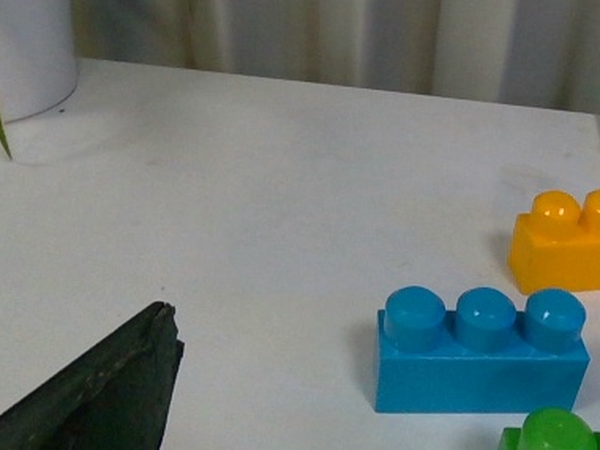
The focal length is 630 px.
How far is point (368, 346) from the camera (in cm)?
33.4
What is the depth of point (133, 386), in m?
0.082
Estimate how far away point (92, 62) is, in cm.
62.6
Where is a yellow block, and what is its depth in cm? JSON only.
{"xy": [569, 247], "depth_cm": 35.5}
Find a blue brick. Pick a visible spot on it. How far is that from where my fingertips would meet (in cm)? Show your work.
Where the fingertips would meet: at (437, 324), depth ≈ 10.2 cm
Blue brick: at (485, 357), depth ≈ 27.9 cm
Forward = object depth - fingertip depth = 27.9 - 10.2 = 17.7 cm
Right of the fingertips ≈ 3.9 cm
Down from the fingertips ≈ 4.7 cm
Distance = sqrt(forward^2 + right^2 + down^2) = sqrt(17.7^2 + 3.9^2 + 4.7^2) = 18.7 cm
